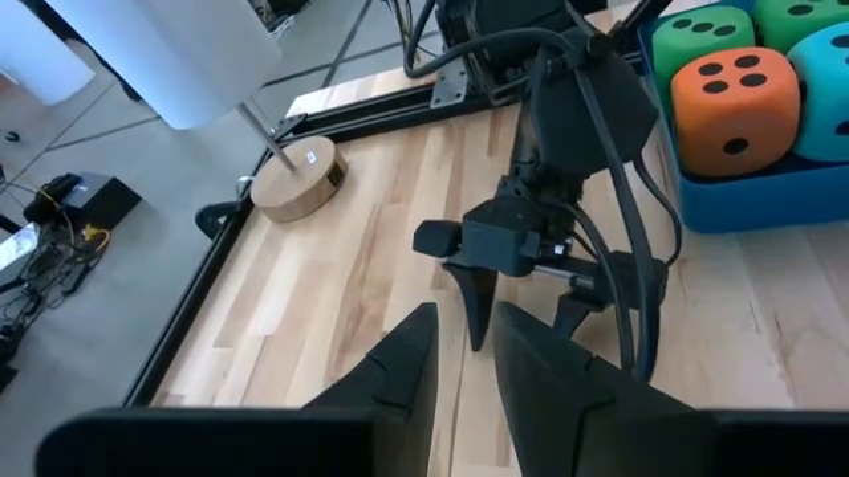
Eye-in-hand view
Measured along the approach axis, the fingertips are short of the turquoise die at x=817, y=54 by 257 mm.
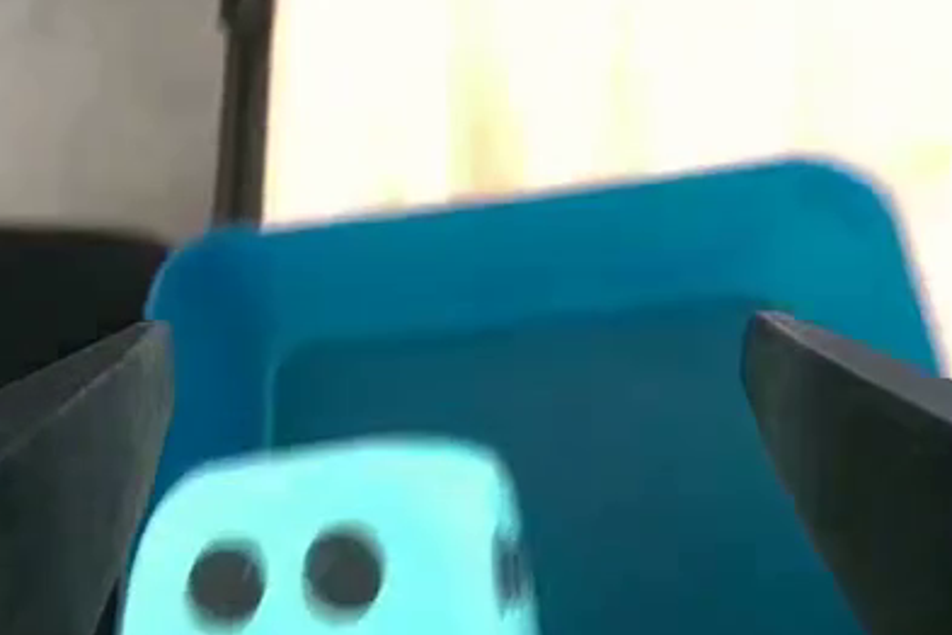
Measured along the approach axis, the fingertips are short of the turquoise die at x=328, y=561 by 29 mm.
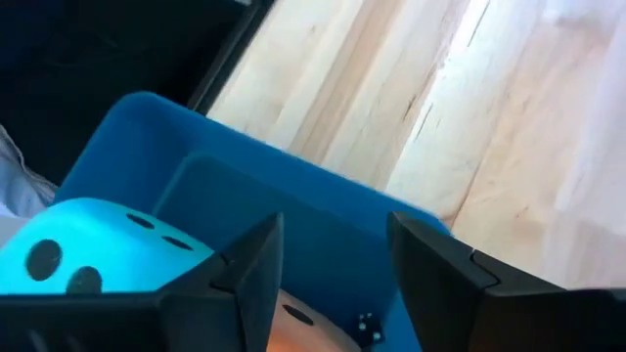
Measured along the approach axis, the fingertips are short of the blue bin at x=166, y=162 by 110 mm.
